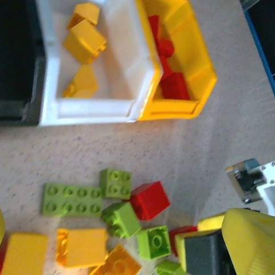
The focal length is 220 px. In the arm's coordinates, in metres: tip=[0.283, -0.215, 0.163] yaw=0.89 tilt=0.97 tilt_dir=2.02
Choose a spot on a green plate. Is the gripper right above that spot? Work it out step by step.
Green plate: pixel (72, 199)
Where the gripper would land: (30, 220)
Error right in the picture ≈ 0.036 m
Error up in the picture ≈ 0.020 m
Picture right, in the arm's axes = (cos(yaw), sin(yaw)) = (cos(0.89), sin(0.89)) = (0.629, 0.777)
Picture up, in the arm's axes = (-sin(yaw), cos(yaw)) = (-0.777, 0.629)
Move = error right * picture right + error up * picture up = 0.036 * (0.629, 0.777) + 0.020 * (-0.777, 0.629) = (0.007, 0.041) m
Target = tip + move = (0.283, -0.215) + (0.007, 0.041) = (0.290, -0.174) m
Distance to move = sqrt(0.007^2 + 0.041^2) = 0.042 m
Lined up (within 0.02 m)? 0.042 >= 0.02, so no
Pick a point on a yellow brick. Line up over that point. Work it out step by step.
Yellow brick: pixel (82, 246)
Where the gripper would land: (30, 220)
Error right in the picture ≈ 0.041 m
Error up in the picture ≈ -0.022 m
Picture right, in the arm's axes = (cos(yaw), sin(yaw)) = (cos(0.89), sin(0.89)) = (0.629, 0.777)
Picture up, in the arm's axes = (-sin(yaw), cos(yaw)) = (-0.777, 0.629)
Move = error right * picture right + error up * picture up = 0.041 * (0.629, 0.777) + (-0.022) * (-0.777, 0.629) = (0.043, 0.018) m
Target = tip + move = (0.283, -0.215) + (0.043, 0.018) = (0.326, -0.197) m
Distance to move = sqrt(0.043^2 + 0.018^2) = 0.047 m
Lined up before the move (within 0.02 m)? 0.047 >= 0.02, so no
